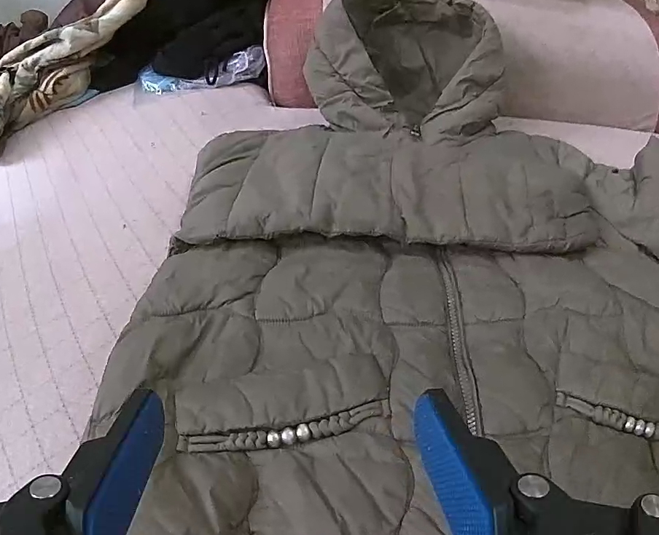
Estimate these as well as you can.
Question: the depth at pixel (221, 124)? Roughly is fine.
Answer: Around 643 millimeters.

Question: Find the distance between pixel (39, 84) and pixel (452, 47). Roughly is fine.
Answer: Around 727 millimeters.

Question: Let me check the distance from pixel (221, 124) to pixel (198, 442). Roughly is fine.
Answer: Around 509 millimeters.

